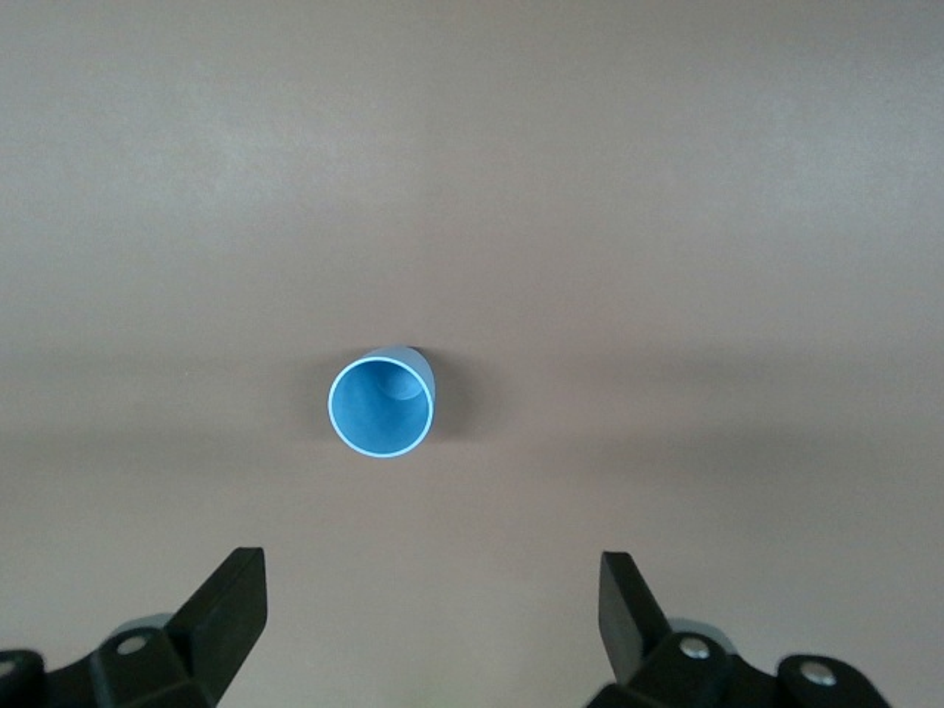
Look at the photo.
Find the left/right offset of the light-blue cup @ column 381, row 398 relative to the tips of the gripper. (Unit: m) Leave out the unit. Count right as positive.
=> -0.071
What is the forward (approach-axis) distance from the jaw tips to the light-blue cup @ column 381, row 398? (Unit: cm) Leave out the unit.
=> 35.3
